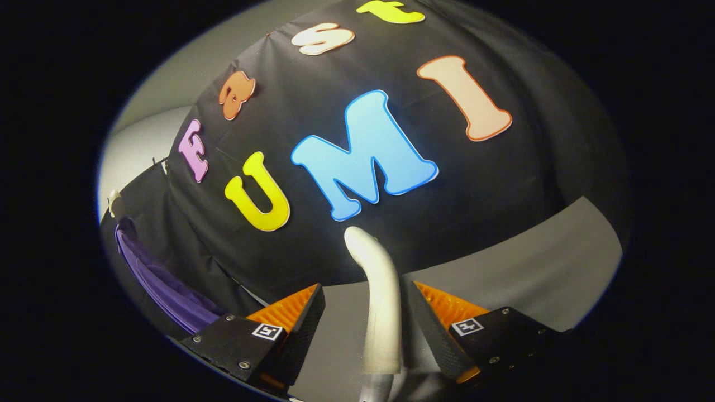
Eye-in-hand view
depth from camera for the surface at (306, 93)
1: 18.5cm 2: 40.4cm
2
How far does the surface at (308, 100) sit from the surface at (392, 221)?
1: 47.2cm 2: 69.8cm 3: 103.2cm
1
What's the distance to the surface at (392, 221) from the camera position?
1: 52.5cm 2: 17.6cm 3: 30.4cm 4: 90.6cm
1
